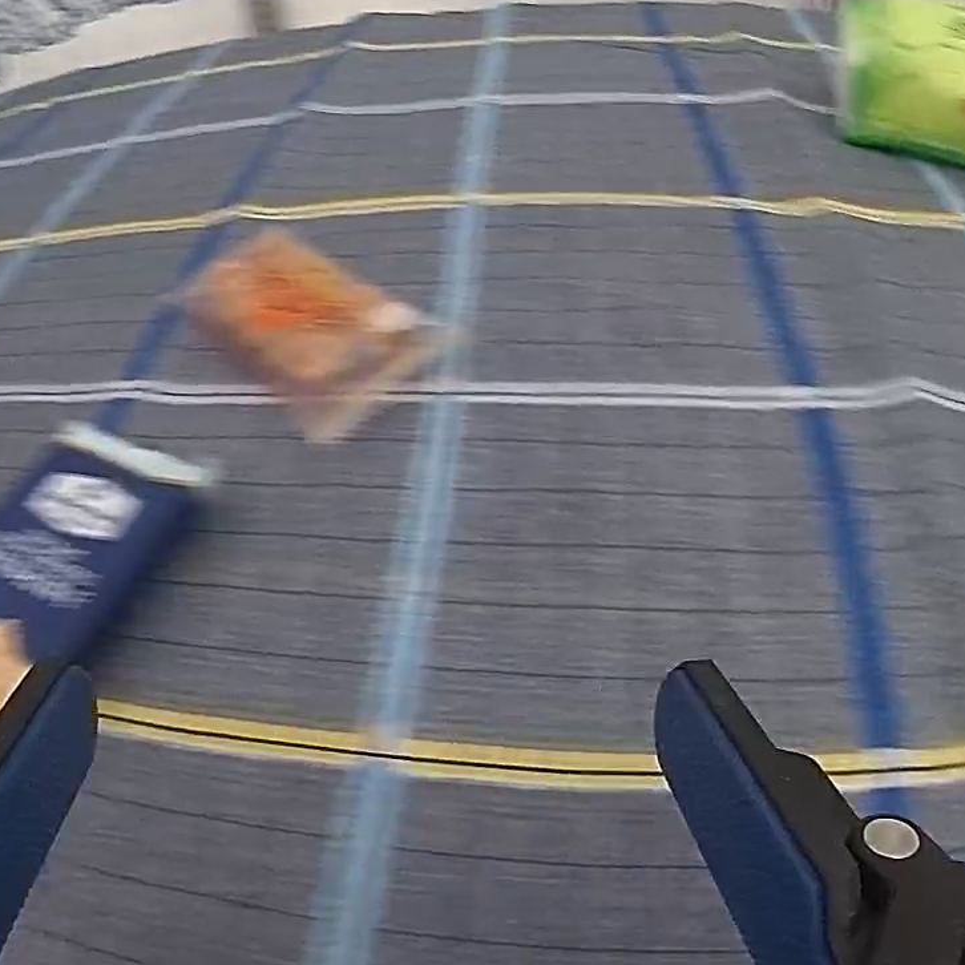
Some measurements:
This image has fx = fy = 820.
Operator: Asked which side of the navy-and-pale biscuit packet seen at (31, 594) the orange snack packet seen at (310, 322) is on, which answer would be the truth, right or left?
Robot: right
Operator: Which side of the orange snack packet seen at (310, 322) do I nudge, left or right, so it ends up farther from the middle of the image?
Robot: right
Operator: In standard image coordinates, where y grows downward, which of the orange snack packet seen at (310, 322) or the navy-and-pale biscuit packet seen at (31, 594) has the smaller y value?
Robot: the orange snack packet
